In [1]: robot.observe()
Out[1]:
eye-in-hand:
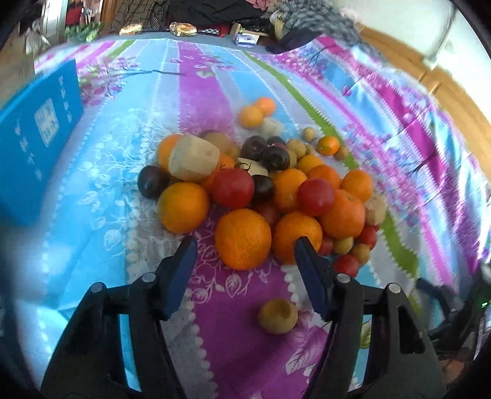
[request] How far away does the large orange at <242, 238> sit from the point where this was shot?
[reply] I'd say 0.113 metres.
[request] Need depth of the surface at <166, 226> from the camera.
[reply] The depth is 0.122 metres.
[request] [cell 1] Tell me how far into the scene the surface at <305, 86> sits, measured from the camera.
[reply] 0.484 metres from the camera.
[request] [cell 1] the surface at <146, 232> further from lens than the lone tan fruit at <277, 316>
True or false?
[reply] True
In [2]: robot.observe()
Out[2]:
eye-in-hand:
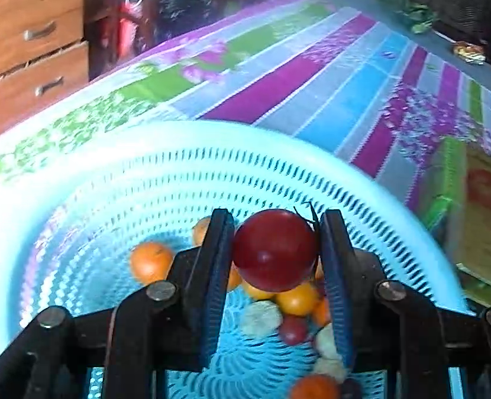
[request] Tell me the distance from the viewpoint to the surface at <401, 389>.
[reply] 0.055 metres from the camera.
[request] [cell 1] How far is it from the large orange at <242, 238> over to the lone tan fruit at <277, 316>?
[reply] It comes to 0.057 metres.
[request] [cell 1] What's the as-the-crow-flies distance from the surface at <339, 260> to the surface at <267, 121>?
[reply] Close to 0.202 metres.
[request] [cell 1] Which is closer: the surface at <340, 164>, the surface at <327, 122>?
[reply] Going with the surface at <340, 164>.
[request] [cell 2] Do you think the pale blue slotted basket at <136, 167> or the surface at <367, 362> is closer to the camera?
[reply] The surface at <367, 362> is nearer the lens.
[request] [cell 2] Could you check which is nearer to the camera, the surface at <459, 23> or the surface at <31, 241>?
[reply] The surface at <31, 241> is closest.
